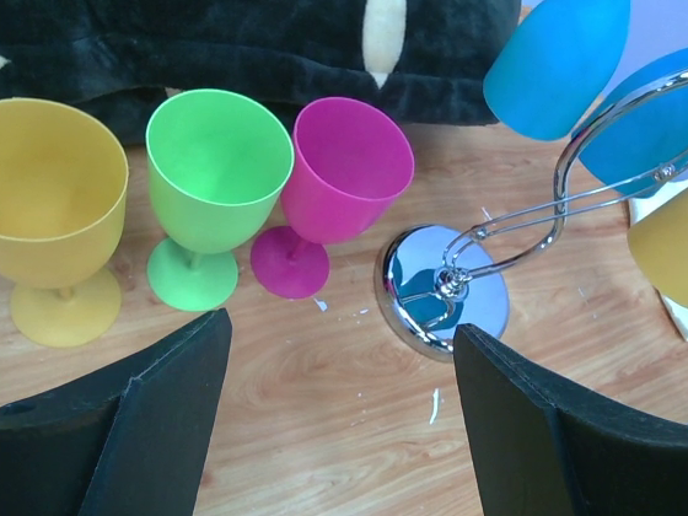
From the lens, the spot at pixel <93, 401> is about 0.08 m away.
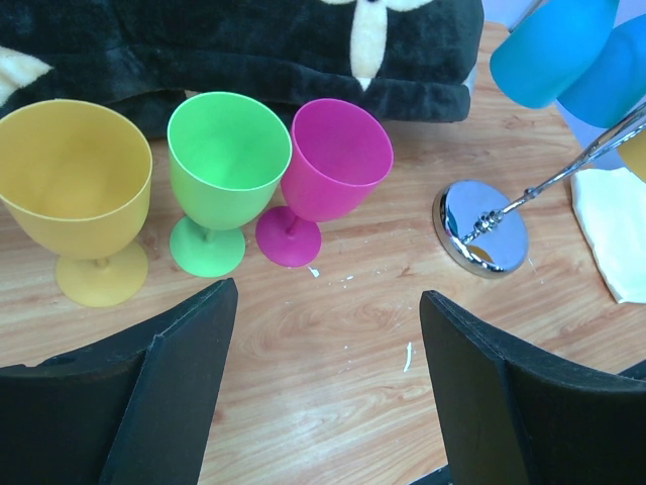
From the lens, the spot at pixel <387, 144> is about 0.32 m away.
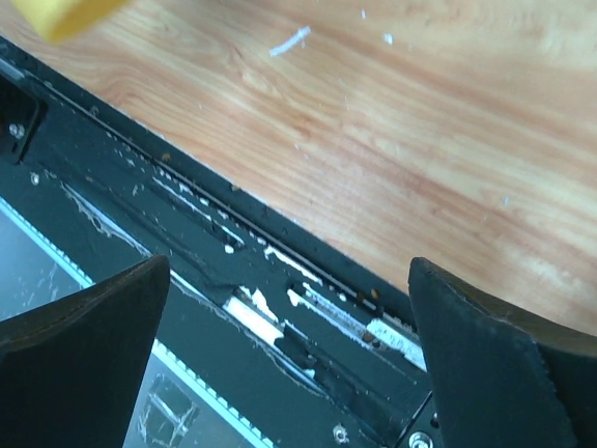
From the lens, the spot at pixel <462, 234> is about 0.24 m away.
